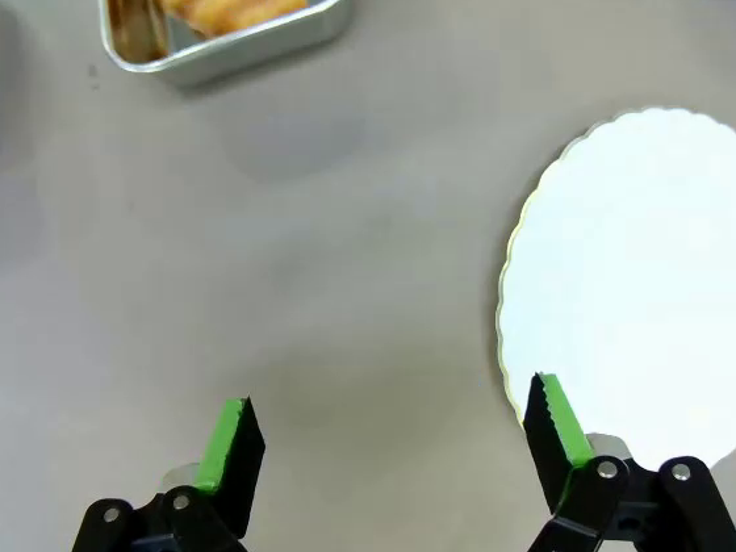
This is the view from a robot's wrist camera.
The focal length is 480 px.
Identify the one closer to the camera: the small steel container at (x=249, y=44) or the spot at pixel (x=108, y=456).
That's the small steel container at (x=249, y=44).
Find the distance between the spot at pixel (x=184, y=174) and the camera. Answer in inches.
It's 9.6 inches away.
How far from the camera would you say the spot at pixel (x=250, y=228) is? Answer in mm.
About 246 millimeters from the camera.
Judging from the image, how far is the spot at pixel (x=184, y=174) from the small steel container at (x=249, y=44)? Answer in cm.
Best guess: 8.4 centimeters.
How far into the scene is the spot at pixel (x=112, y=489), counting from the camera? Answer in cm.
The spot at pixel (x=112, y=489) sits about 26.3 centimeters away.
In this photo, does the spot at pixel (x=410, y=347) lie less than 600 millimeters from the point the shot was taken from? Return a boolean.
true
